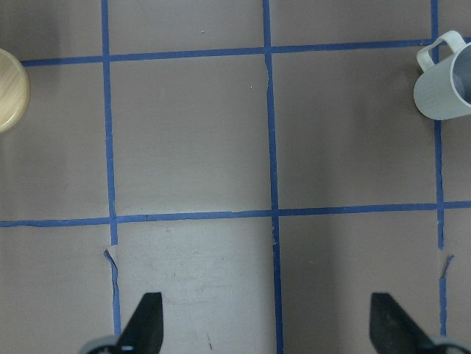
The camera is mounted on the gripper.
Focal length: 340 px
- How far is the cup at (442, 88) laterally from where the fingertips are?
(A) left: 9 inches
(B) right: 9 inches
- B
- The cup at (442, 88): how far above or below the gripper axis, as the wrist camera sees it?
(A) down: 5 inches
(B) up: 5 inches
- B
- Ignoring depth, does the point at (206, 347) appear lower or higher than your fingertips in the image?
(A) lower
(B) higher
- A
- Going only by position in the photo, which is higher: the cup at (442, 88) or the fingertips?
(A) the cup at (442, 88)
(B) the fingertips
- A
